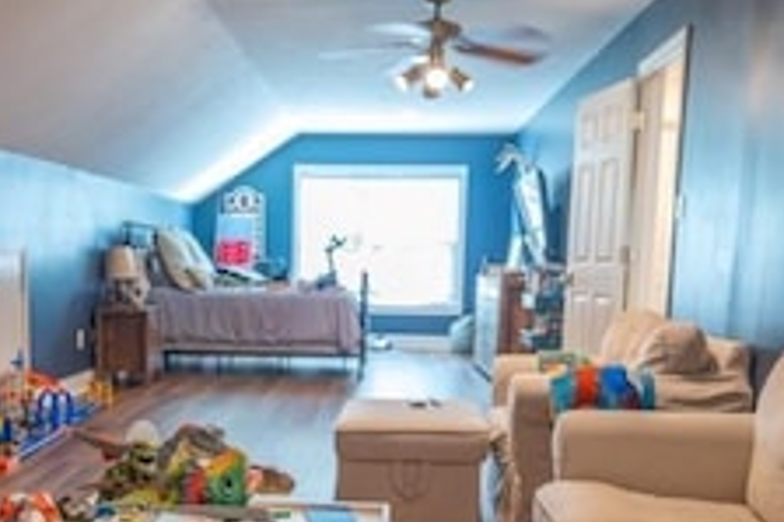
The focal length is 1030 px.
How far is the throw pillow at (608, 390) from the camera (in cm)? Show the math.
Edge pixels: (549, 389), (655, 385)
Actual size ≈ 33.8 cm
Size in pixels = √((655 − 549)² + (389 − 385)²) = 106 px
Distance = focal length × actual size ÷ size in pixels = 1030 × 33.8 ÷ 106 = 328.4 cm
